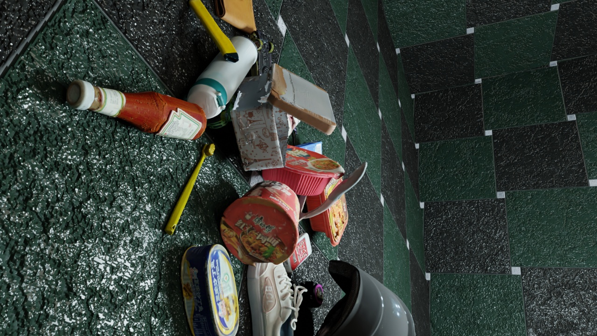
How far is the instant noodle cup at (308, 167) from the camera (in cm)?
90.5
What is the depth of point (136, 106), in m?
0.552
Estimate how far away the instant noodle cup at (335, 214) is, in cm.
112.9
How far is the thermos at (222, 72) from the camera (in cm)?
77.0
